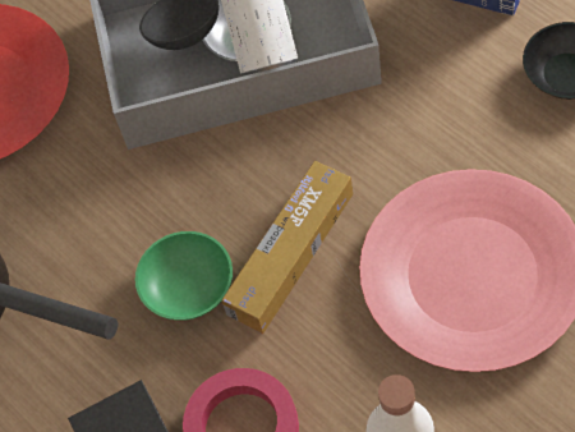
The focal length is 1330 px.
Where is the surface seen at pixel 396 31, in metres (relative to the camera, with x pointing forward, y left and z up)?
(1.566, -0.128, 0.216)

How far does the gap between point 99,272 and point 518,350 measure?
457 mm

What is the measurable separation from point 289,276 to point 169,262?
140mm

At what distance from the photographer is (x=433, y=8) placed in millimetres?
1577

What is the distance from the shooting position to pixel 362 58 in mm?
1481

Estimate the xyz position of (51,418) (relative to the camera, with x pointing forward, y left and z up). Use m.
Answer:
(1.375, 0.243, -0.209)

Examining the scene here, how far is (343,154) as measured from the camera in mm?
1493

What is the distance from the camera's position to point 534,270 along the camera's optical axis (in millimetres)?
1394

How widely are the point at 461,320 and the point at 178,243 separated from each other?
31.4cm

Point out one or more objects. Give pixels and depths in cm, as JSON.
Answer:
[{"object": "can", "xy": [256, 15], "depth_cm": 145.6}, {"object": "bowl", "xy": [180, 19], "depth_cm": 157.1}, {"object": "plate", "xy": [473, 270], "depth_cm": 140.2}]

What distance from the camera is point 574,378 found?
133.6 centimetres

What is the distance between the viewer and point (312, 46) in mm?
1565

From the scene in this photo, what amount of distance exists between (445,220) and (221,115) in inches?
11.12

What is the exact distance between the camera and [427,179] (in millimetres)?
1442

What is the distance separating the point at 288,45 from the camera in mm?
1471
